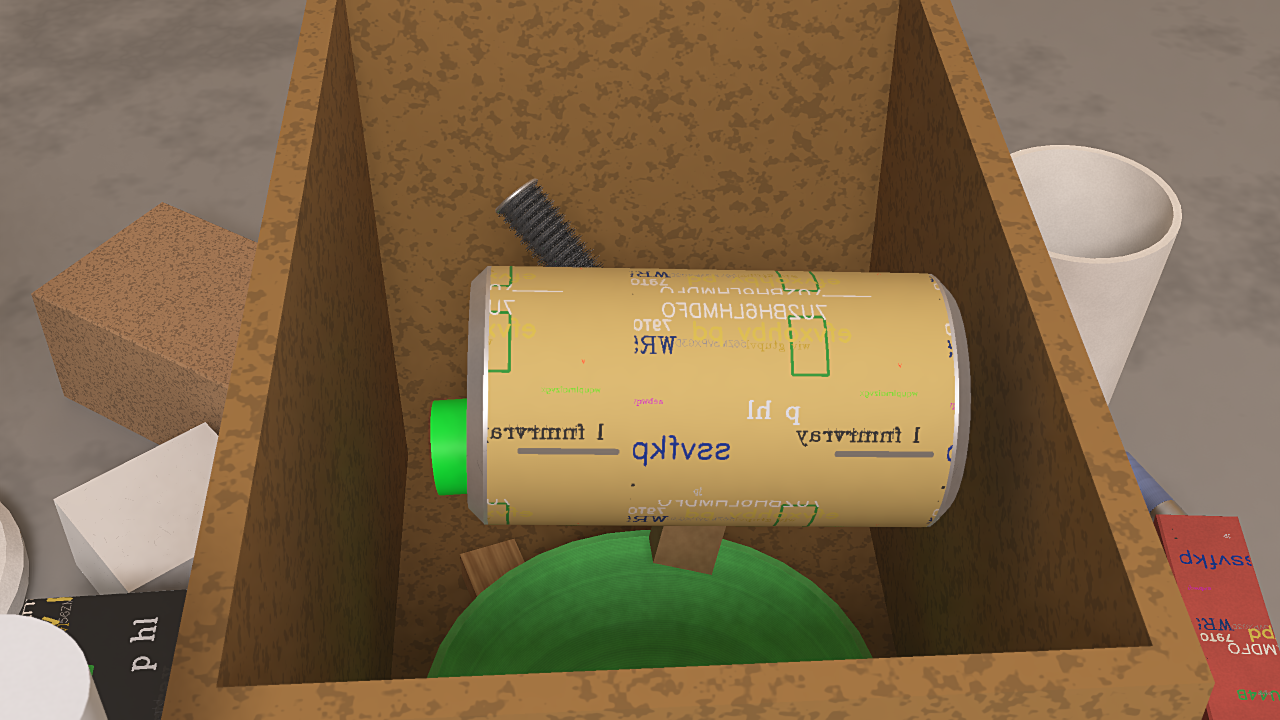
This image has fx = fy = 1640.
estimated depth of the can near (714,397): 389 millimeters
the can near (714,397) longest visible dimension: 121 millimeters
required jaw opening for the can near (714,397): 64 millimeters
